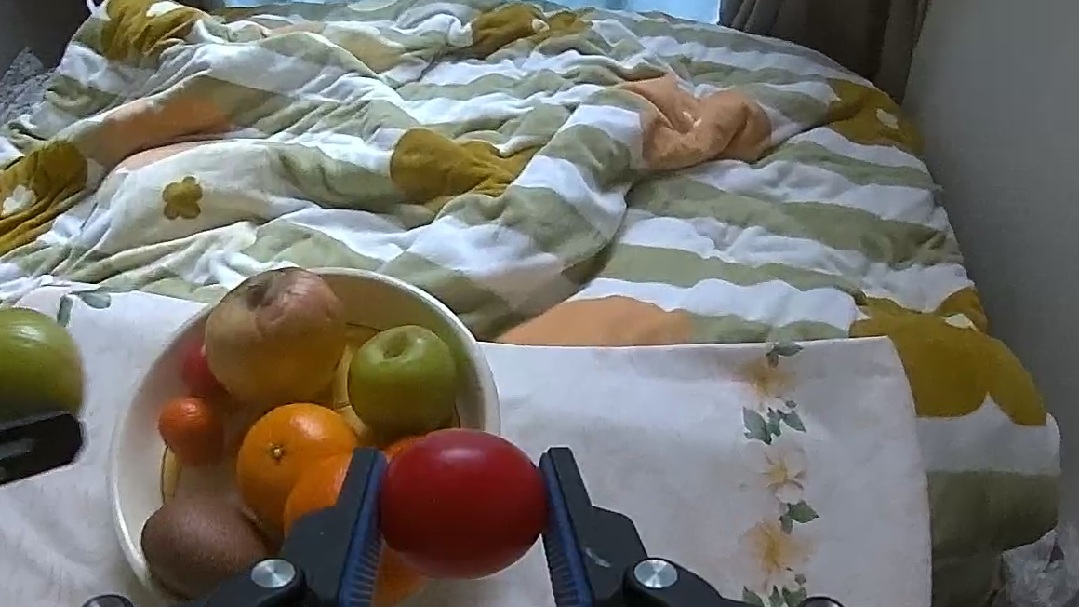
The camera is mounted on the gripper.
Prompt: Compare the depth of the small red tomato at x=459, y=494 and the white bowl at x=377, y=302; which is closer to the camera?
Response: The small red tomato

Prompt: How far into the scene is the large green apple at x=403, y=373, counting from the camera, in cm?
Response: 24.4 cm

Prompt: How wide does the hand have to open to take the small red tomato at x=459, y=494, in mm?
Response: 31 mm

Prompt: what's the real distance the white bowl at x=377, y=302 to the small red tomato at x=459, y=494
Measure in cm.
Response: 21.8 cm

